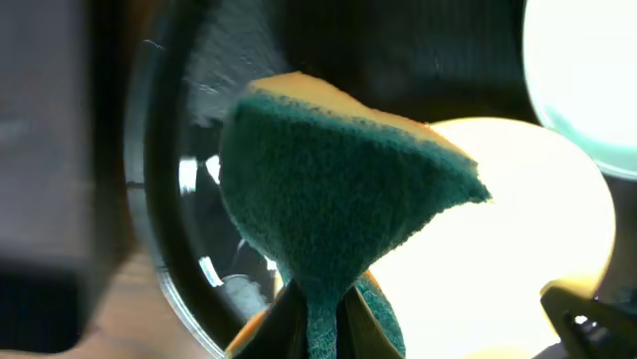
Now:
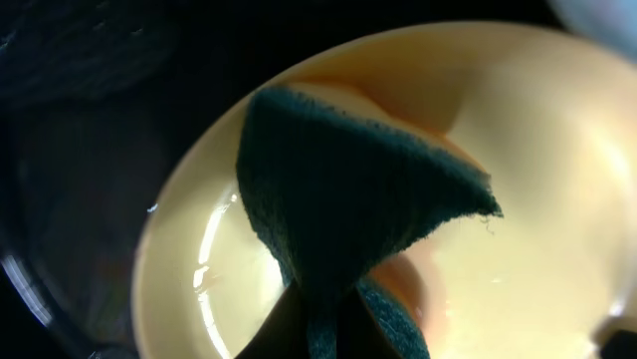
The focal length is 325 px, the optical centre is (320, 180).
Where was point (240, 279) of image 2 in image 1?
hidden
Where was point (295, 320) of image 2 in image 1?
on the gripper
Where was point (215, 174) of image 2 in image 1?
hidden
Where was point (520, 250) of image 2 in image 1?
[502, 229]
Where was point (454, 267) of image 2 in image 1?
[462, 237]
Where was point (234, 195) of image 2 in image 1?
hidden
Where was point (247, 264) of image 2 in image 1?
hidden
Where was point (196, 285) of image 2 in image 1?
hidden
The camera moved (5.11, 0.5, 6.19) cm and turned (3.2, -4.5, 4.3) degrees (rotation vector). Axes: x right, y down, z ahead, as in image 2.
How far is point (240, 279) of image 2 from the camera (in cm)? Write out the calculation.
In image 1: hidden, so can't triangulate
Depth by eye ≈ 11.4 cm
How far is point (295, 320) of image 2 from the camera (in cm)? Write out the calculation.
In image 1: it moves with the camera, so can't triangulate
Depth by eye ≈ 6.8 cm
